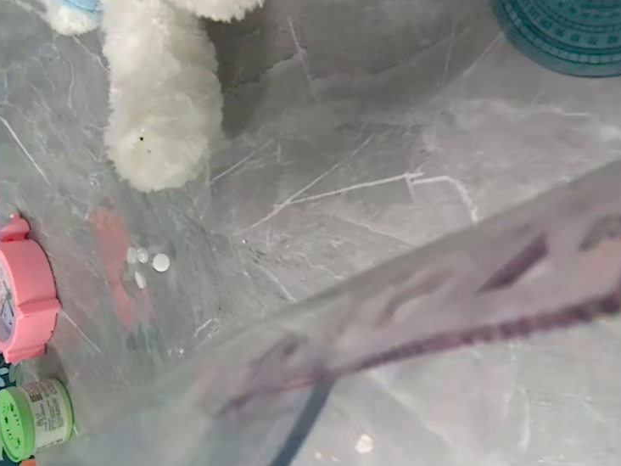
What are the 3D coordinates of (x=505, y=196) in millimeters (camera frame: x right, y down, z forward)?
(82, -14, 263)

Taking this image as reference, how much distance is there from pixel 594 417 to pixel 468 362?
0.054 metres

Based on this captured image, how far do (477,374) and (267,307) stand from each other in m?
0.134

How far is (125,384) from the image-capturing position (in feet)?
1.556

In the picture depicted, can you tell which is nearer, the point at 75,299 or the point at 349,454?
the point at 349,454

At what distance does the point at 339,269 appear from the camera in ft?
1.055

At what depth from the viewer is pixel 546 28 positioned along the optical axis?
0.814 ft

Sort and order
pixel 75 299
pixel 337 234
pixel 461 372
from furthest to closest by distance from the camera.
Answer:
pixel 75 299, pixel 337 234, pixel 461 372

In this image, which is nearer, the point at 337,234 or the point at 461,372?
the point at 461,372

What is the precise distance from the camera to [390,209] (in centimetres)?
29.9

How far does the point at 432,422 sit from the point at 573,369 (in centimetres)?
7.3

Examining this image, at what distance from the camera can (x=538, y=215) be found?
0.254 metres

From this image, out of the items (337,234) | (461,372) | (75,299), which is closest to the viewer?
(461,372)

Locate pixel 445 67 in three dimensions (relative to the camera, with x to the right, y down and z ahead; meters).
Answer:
(0.060, -0.070, 0.275)

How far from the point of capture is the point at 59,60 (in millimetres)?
505

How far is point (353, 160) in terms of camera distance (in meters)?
0.311

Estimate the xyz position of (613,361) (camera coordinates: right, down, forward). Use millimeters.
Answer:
(117, 48, 240)

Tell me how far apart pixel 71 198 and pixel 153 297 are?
0.146 metres

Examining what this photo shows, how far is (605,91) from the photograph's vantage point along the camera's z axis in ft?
0.777

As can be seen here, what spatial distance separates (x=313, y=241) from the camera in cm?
33.1

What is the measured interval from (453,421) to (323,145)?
5.88 inches

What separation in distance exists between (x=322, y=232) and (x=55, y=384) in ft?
1.239
